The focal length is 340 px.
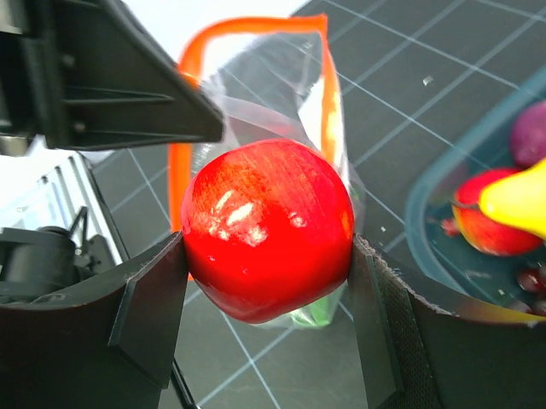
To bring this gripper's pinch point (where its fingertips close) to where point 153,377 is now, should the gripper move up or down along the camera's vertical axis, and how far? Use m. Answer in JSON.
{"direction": "down", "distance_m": 0.037}

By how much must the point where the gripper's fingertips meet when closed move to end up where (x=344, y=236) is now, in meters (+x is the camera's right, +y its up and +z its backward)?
(0.029, 0.006, 0.023)

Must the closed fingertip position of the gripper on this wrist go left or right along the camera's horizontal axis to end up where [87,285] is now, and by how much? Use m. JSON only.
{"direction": "left", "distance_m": 0.047}

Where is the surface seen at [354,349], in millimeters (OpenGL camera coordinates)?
(76, -139, -316)

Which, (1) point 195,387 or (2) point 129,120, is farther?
(1) point 195,387

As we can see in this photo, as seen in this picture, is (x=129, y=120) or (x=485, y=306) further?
(x=129, y=120)

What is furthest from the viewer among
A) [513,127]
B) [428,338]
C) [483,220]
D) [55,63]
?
[513,127]

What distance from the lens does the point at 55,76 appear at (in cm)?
13.4

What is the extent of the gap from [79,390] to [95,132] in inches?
5.00

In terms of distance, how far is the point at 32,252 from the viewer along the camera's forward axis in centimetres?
32.2

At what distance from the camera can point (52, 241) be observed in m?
0.338

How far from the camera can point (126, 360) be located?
0.085 metres

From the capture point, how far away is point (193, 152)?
19.6 centimetres

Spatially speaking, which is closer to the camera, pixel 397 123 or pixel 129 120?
pixel 129 120

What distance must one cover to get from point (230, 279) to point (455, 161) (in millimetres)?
255

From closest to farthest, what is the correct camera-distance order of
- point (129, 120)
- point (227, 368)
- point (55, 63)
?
point (55, 63)
point (129, 120)
point (227, 368)

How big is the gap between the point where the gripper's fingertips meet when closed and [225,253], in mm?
36

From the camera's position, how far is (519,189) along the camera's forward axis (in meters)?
0.225

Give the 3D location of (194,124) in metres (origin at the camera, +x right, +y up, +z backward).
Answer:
(-0.043, 0.043, -0.180)

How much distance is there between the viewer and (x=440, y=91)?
42.1cm

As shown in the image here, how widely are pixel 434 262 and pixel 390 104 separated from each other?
253mm

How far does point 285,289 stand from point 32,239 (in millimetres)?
323

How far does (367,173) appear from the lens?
15.76 inches

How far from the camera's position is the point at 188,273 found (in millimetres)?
142

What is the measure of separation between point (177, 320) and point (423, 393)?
0.089m

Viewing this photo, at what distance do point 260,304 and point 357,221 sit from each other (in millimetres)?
274

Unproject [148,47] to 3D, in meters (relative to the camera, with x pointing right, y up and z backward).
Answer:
(-0.057, 0.072, -0.151)
